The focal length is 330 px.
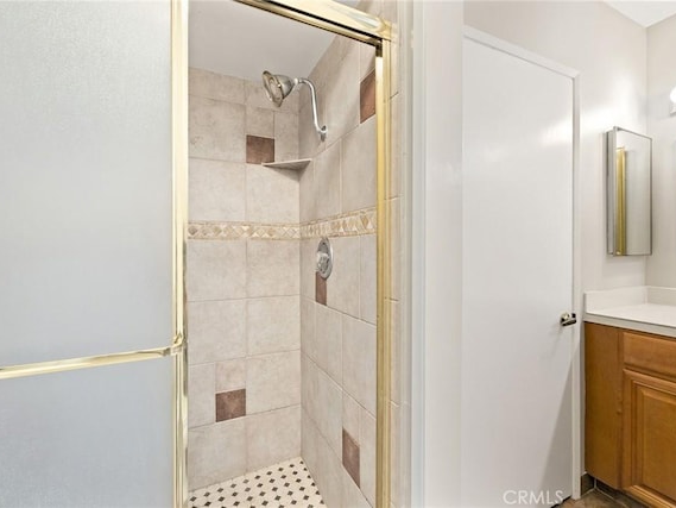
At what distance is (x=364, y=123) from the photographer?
1029 millimetres

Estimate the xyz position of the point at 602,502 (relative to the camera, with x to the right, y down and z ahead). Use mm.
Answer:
(1229, 1150, 1483)

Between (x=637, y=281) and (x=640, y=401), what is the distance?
74 centimetres

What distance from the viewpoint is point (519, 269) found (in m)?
1.30

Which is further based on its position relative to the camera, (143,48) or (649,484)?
(649,484)

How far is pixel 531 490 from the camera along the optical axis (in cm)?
136

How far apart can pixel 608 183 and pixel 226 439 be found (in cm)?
229

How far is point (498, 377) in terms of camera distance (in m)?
1.26

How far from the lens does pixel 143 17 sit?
1.88 feet

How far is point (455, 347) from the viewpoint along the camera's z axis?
820 millimetres

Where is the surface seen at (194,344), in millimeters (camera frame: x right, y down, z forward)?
(-677, 426, 1567)

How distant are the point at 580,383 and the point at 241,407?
5.42 feet

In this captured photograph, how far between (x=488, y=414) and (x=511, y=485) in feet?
1.14

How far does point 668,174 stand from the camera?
1736mm

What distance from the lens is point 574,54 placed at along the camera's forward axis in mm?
1487

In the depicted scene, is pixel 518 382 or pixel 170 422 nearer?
pixel 170 422

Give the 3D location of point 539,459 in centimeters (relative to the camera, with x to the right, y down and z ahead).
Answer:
(87, 89, 139)

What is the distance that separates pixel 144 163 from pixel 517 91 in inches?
53.5

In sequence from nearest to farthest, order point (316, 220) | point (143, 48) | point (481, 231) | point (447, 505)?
point (143, 48) < point (447, 505) < point (481, 231) < point (316, 220)

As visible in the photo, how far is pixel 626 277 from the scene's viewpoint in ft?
5.66

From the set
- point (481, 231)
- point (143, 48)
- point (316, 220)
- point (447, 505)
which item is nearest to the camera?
point (143, 48)

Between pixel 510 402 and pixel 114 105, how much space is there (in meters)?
1.55
